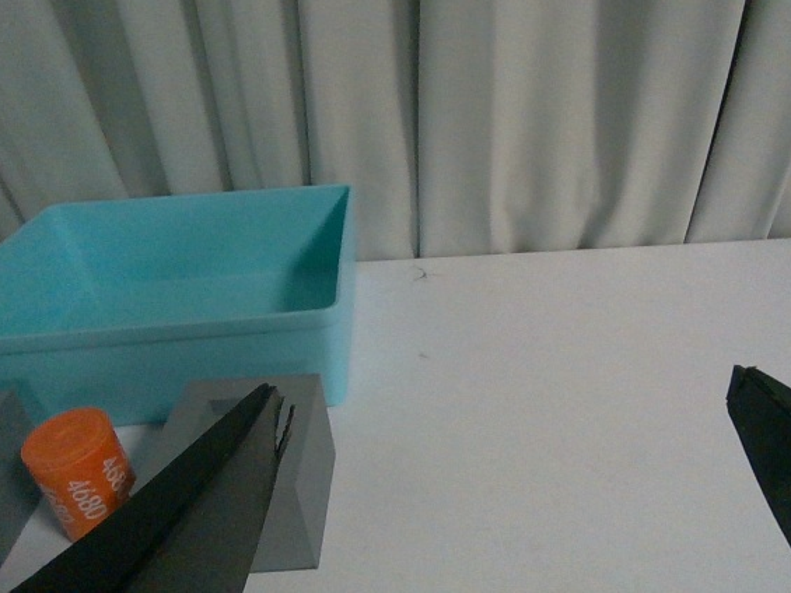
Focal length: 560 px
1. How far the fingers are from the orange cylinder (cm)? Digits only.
32.9
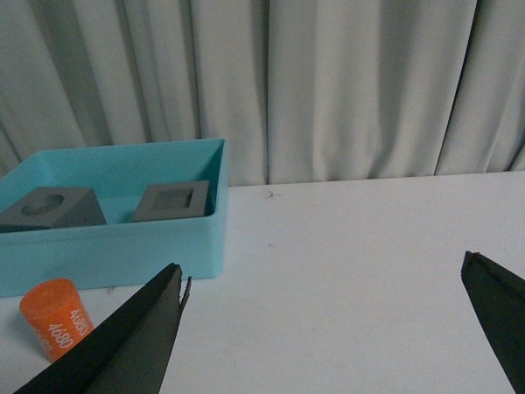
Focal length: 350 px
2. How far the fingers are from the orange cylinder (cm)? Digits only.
33.0
